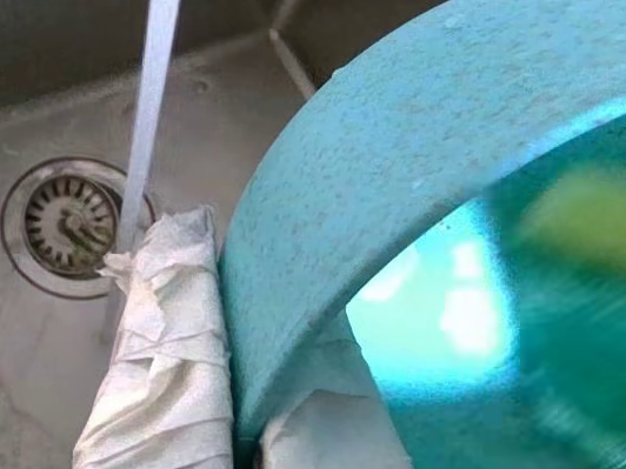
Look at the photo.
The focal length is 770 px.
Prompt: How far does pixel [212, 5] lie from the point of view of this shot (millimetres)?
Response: 614 mm.

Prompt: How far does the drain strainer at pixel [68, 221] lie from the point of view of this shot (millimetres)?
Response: 565 mm.

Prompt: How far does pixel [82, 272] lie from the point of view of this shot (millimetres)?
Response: 553 mm.

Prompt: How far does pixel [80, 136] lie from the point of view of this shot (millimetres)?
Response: 595 mm.

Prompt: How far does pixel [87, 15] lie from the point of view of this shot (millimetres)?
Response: 531 mm.

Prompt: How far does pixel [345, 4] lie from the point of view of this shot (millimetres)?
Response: 614 mm.

